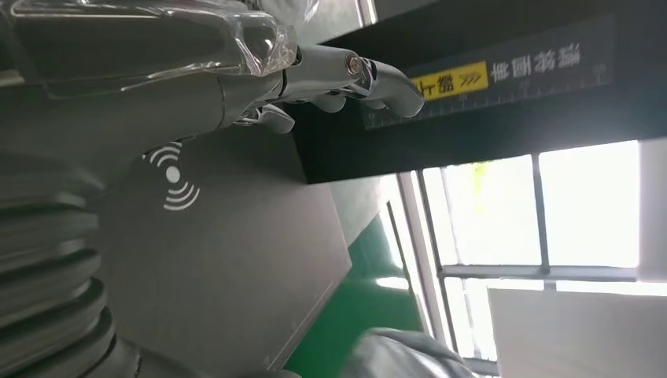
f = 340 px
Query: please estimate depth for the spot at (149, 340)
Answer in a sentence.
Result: The depth of the spot at (149, 340) is 21.3 centimetres.
